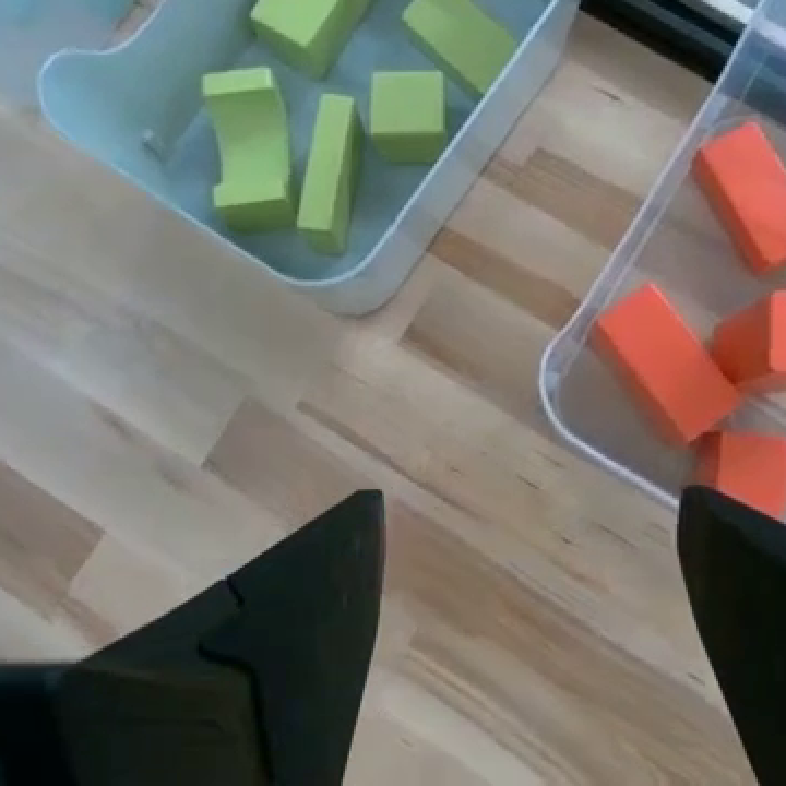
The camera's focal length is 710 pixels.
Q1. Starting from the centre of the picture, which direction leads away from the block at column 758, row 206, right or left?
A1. left

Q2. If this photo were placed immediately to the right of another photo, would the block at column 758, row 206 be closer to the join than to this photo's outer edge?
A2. no

